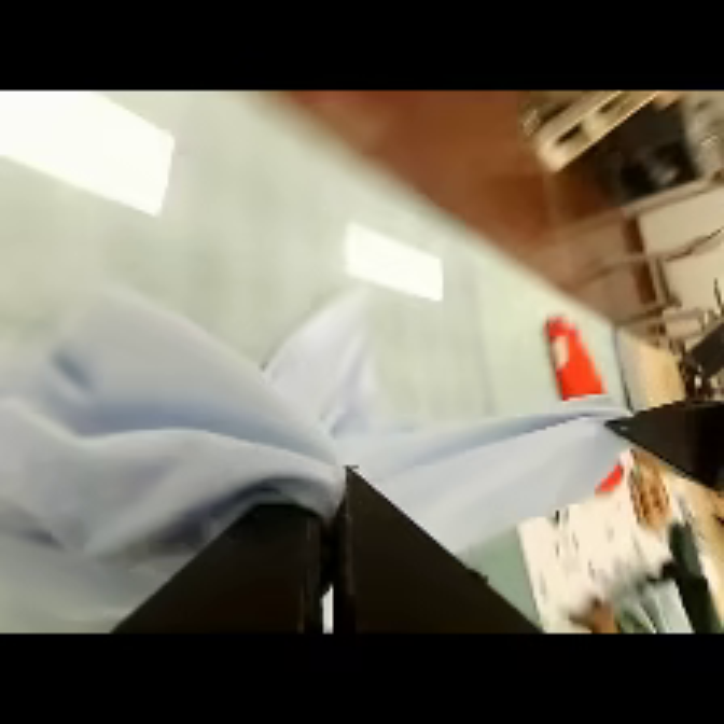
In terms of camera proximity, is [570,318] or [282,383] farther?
[570,318]

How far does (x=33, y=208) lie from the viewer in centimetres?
45.2

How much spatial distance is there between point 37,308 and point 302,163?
35.8 centimetres

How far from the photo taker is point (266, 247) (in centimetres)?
65.3

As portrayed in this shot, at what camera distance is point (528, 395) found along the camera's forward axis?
44.33 inches

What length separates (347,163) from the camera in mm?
826

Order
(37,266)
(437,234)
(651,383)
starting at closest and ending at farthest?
(37,266)
(437,234)
(651,383)

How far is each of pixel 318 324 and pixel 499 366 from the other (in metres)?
0.437

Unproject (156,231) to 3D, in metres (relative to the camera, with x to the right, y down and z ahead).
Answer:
(-0.125, -0.099, 0.538)

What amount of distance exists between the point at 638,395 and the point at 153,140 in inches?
59.71

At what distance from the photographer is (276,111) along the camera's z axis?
72.7 centimetres

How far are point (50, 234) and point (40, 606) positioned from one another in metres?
0.213

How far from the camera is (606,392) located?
5.095 feet

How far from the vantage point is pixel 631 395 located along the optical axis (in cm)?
175.4

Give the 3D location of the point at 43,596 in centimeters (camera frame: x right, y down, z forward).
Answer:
(-14.9, 11.3, 39.5)

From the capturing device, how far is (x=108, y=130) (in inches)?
20.21

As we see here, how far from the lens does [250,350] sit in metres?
0.599

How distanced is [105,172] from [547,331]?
0.951 meters

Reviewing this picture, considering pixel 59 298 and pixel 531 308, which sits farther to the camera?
pixel 531 308

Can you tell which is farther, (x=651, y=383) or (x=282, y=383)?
(x=651, y=383)

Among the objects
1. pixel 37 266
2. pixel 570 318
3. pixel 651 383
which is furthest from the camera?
pixel 651 383

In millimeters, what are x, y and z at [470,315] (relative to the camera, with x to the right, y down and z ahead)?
(174, -78, 1017)

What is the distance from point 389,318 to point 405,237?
13.8 cm
